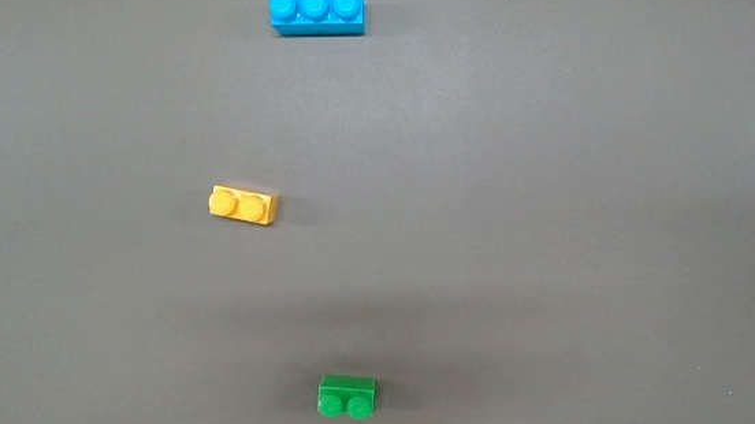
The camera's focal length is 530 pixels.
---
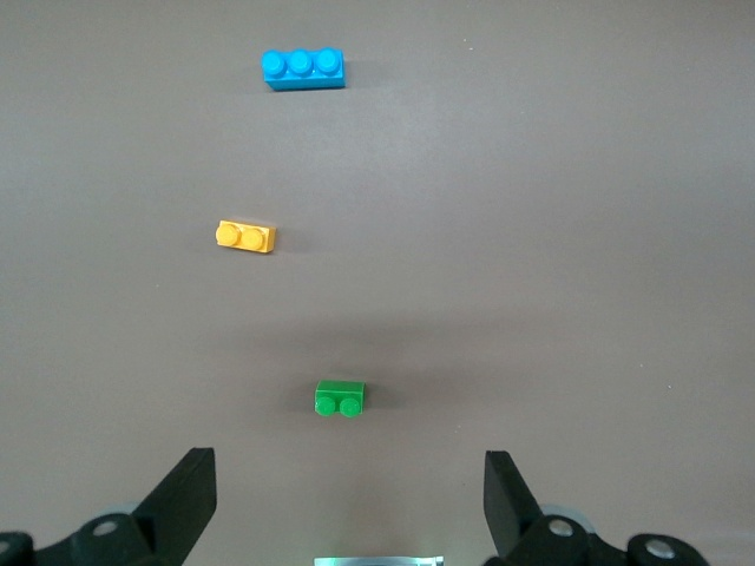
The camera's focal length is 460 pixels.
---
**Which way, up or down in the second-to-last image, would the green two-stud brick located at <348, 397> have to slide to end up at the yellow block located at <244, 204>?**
up

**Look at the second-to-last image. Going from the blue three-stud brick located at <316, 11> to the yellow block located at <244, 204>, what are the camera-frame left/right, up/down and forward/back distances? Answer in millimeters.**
left by 80, down by 189, forward by 31

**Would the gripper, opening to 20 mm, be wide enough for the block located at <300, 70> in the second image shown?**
No.

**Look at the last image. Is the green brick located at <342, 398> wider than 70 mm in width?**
No.

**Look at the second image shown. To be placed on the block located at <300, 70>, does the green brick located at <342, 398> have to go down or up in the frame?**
up

